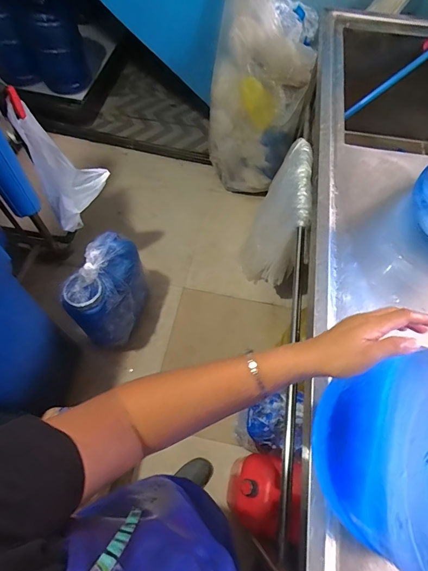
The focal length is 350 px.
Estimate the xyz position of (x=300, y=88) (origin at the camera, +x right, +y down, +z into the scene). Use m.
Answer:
(0.331, -0.752, 1.333)

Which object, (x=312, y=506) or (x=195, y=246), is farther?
(x=195, y=246)

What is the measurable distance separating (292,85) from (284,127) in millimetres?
153

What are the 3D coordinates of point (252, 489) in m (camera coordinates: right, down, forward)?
(0.098, 0.515, 0.882)

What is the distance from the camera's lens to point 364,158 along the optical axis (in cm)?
77.5

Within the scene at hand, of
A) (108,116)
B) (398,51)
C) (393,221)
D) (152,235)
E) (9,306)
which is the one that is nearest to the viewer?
(393,221)

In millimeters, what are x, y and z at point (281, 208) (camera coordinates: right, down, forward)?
(241, -275, 1242)

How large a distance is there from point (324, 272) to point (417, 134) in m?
1.021

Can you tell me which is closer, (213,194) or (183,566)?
(183,566)

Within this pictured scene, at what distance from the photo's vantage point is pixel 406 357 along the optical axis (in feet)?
1.299

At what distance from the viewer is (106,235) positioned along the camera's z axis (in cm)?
121.2

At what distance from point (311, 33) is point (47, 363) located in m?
1.529

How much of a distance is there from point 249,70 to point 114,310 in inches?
40.50

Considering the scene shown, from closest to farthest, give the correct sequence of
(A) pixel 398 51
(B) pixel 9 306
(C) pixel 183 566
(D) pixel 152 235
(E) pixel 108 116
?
(C) pixel 183 566, (B) pixel 9 306, (A) pixel 398 51, (D) pixel 152 235, (E) pixel 108 116

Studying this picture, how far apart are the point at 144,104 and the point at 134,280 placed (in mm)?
1536

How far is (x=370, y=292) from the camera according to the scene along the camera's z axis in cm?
63.5

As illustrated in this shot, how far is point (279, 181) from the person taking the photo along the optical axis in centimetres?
130.3

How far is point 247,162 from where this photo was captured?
5.479 feet

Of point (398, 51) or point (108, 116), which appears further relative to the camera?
point (108, 116)

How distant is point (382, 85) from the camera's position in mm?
1143

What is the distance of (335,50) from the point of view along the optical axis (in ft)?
3.262

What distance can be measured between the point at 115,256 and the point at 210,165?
3.254 ft

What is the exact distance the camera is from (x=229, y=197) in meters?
1.858
